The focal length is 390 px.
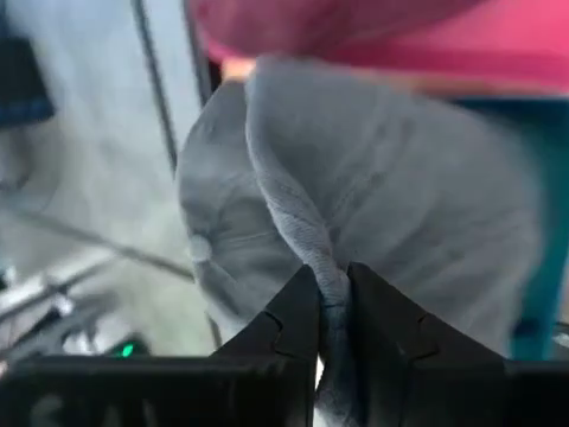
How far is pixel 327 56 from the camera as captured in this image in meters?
0.300

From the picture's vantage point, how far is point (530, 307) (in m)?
0.271

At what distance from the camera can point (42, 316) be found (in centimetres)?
320.2

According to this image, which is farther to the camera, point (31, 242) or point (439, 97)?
point (31, 242)

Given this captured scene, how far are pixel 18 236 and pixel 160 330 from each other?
1814mm

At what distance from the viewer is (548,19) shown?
8.38 inches

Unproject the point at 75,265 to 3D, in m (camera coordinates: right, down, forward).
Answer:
(-1.587, 0.392, 2.952)

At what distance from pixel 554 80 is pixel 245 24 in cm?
21.5

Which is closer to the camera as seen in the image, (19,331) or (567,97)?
(567,97)

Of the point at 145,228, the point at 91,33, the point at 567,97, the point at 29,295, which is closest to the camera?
the point at 567,97

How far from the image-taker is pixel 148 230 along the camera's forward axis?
84.85 inches

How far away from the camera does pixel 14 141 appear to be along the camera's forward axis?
104.50 inches

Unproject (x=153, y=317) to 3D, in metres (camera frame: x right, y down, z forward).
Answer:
(-0.855, 0.679, 2.529)

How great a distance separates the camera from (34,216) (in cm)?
302.1

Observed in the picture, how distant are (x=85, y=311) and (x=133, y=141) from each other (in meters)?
1.852

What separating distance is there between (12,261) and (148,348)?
197.5 cm

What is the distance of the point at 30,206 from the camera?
2935 mm

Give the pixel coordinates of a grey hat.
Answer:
[389,212]
